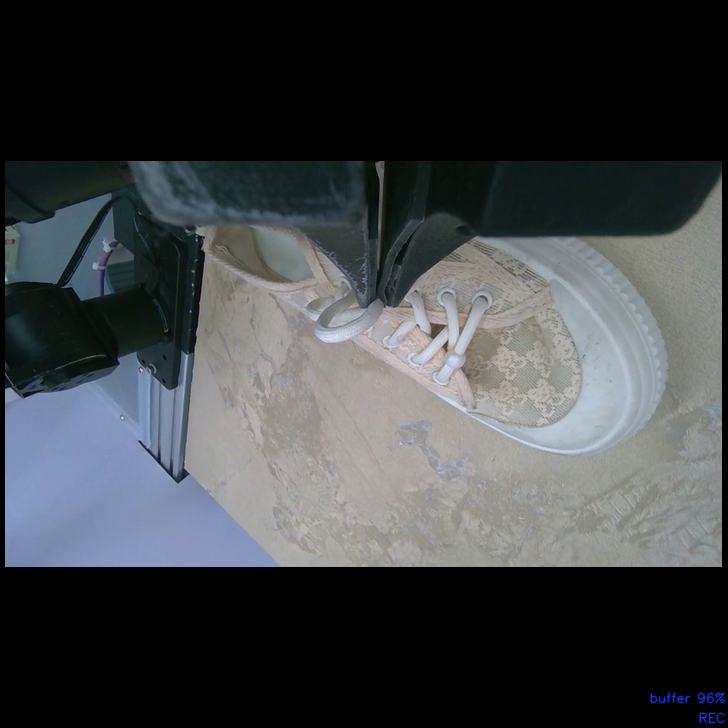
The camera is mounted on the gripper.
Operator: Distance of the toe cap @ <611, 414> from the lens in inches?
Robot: Approximately 5.9 inches.
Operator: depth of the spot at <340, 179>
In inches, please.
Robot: The spot at <340, 179> sits about 1.2 inches away.
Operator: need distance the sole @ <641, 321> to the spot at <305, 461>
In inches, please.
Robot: Around 12.0 inches, point to point.
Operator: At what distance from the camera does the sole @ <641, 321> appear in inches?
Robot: 5.9 inches, roughly.
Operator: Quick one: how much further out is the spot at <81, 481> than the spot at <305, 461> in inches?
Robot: My estimate is 5.7 inches.
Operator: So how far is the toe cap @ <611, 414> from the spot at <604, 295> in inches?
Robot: Just about 1.9 inches.
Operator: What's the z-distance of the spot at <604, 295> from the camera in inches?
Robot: I'd say 5.8 inches.
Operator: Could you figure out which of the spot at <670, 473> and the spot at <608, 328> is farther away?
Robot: Probably the spot at <670, 473>.
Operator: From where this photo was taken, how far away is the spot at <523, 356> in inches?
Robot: 6.9 inches from the camera.
